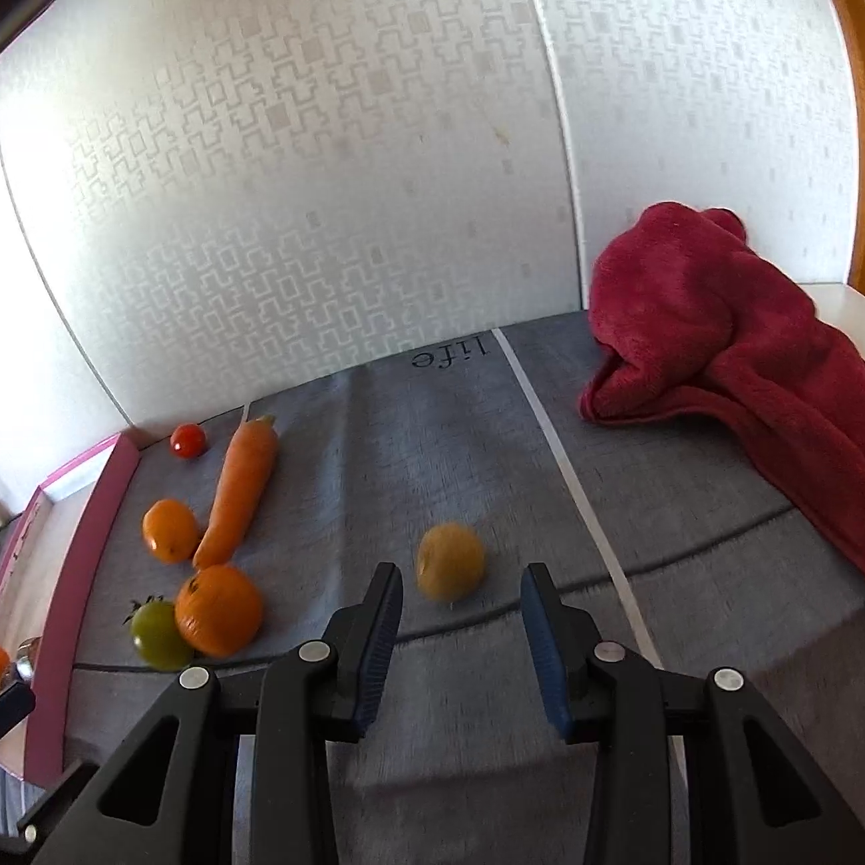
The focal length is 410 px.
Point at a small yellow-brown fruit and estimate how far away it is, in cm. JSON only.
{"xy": [451, 559], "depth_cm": 13.6}
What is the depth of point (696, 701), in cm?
6.2
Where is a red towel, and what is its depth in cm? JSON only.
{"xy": [802, 399], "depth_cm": 14.4}
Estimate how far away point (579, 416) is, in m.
0.199
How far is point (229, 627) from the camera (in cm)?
13.3
